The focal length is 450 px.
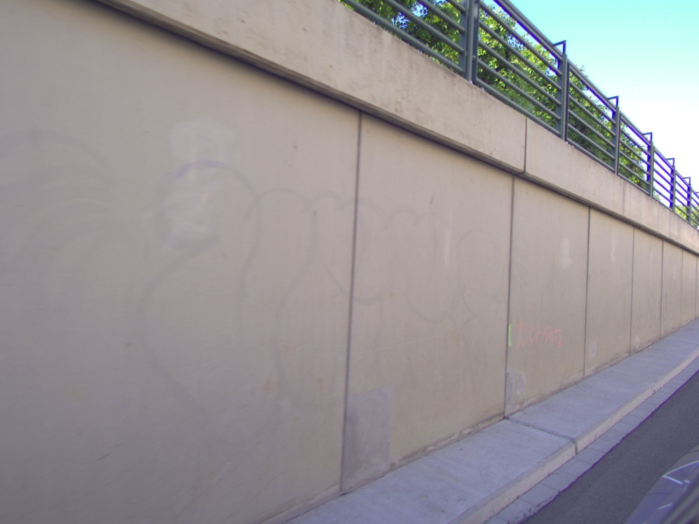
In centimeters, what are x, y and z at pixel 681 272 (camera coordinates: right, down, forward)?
(658, 19, 945)

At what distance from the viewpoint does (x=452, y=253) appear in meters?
3.47

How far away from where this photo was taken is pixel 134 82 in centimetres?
180

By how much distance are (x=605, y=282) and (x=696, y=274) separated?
6819mm

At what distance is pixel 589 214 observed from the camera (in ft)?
18.1

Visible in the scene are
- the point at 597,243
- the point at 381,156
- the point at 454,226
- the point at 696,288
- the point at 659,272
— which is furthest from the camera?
the point at 696,288

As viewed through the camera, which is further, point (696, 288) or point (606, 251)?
point (696, 288)

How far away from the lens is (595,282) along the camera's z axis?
5705 mm

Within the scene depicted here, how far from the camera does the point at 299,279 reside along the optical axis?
2.45 m

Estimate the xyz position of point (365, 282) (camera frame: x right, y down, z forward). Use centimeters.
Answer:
(9, 12, 281)

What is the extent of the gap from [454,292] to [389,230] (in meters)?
0.85

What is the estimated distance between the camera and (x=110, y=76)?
5.72ft

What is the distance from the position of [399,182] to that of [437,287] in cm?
82

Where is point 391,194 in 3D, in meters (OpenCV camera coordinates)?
(0.27, -0.43, 2.98)

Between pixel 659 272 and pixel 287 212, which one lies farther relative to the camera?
pixel 659 272

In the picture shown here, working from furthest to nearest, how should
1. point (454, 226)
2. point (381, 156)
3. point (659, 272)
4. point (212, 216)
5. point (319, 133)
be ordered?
point (659, 272) → point (454, 226) → point (381, 156) → point (319, 133) → point (212, 216)

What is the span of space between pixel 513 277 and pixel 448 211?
1.14m

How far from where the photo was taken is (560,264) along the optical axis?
16.1ft

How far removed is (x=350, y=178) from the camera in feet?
8.90

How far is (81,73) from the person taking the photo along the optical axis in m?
1.67

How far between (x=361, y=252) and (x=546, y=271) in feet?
8.71

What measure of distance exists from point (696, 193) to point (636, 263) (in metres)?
5.76

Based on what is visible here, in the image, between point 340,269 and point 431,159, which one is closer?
point 340,269
